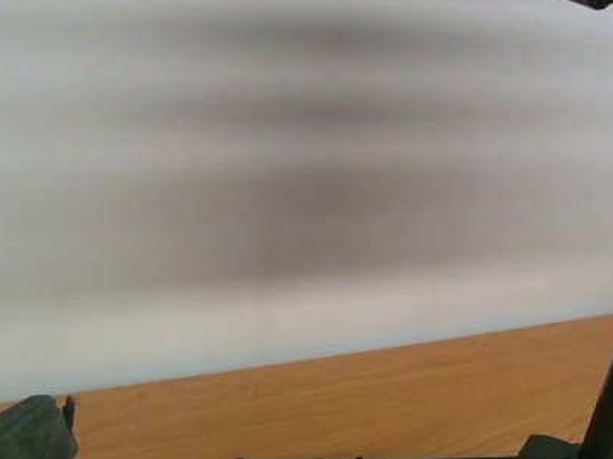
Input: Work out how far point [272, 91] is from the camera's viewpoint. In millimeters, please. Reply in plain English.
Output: Point [272, 91] sits 551 millimeters from the camera.
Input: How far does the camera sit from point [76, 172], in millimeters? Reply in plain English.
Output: The estimated depth of point [76, 172] from the camera is 538 millimeters.
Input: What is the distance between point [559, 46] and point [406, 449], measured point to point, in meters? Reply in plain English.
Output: Going straight from point [559, 46] to point [406, 449] covers 0.443 meters.
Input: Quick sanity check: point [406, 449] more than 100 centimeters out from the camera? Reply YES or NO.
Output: NO.
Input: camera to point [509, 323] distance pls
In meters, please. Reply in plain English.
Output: Along the camera's viewing axis, point [509, 323] is 0.773 meters out.
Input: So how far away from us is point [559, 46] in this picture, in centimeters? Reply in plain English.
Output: In this image, the depth of point [559, 46] is roughly 61.3 centimeters.
